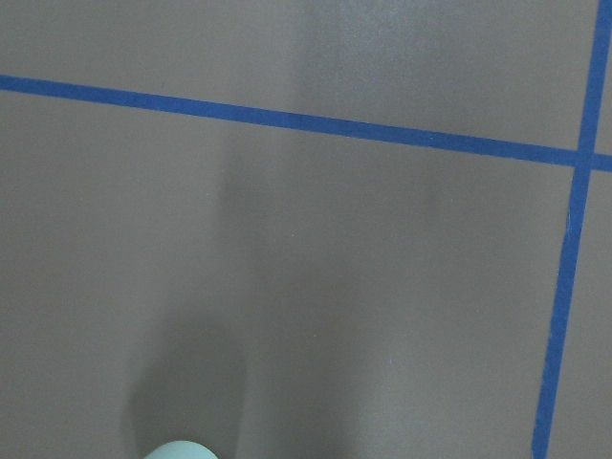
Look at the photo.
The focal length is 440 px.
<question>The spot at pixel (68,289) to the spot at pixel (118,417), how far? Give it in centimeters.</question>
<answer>9.0cm</answer>
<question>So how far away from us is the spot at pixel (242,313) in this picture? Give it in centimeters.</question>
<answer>28.3cm</answer>
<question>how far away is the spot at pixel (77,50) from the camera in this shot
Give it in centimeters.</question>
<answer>29.1cm</answer>
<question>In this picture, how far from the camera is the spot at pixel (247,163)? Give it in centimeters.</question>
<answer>28.3cm</answer>
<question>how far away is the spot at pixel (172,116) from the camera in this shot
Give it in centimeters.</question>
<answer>28.7cm</answer>
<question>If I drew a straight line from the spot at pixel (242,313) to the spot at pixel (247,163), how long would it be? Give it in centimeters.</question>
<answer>9.6cm</answer>
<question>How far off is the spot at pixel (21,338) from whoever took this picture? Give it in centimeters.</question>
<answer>29.3cm</answer>
